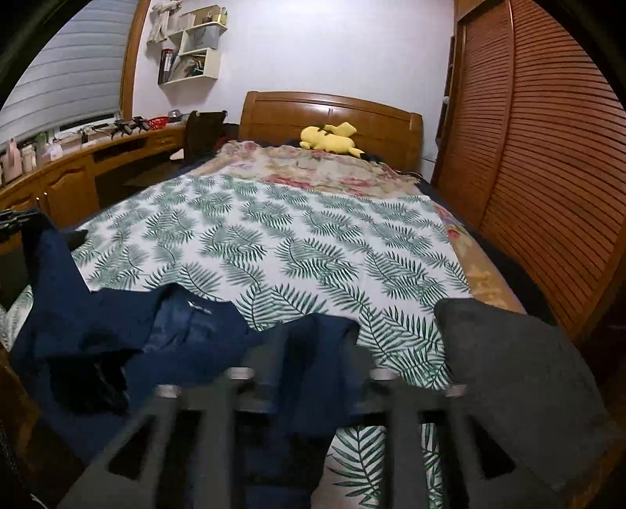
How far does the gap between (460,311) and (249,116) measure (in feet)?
6.48

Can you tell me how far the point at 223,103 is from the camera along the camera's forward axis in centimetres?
165.6

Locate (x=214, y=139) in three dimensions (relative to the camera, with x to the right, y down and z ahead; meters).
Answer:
(-0.679, -0.874, 1.398)

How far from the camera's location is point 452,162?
1.20 m

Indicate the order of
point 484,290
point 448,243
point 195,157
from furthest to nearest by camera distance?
point 195,157, point 448,243, point 484,290

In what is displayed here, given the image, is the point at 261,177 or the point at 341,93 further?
the point at 341,93

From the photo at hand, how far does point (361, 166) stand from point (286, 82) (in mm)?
1007

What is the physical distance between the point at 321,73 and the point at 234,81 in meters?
0.74

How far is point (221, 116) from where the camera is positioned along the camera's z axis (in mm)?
1330

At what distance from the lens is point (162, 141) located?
4.353ft

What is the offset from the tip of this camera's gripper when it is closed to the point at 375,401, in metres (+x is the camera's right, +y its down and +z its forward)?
(0.019, 0.008, -0.060)

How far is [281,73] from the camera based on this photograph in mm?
1494

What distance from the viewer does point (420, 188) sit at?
4.158ft

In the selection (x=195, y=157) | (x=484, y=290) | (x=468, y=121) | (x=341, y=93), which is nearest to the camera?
(x=484, y=290)

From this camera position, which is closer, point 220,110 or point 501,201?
point 501,201

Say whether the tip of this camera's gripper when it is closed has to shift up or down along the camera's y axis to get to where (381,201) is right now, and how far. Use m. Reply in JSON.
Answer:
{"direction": "up", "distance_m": 0.305}

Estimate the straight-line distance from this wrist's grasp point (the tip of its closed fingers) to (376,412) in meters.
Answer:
0.07

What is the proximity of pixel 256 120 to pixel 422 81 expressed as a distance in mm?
1407

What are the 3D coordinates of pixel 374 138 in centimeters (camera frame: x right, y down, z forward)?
(46.9, -98.0, 162.8)

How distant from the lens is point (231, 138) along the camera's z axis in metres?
1.62

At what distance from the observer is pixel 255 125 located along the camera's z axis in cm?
166.6

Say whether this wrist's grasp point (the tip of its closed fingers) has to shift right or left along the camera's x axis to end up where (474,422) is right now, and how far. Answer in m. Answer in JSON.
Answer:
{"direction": "right", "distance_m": 0.050}

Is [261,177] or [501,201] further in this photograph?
[261,177]

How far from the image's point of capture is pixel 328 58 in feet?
4.57

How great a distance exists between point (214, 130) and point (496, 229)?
1701 millimetres

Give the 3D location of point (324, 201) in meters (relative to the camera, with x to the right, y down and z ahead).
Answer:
(0.041, -0.243, 0.892)

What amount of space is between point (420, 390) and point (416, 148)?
2.02 m
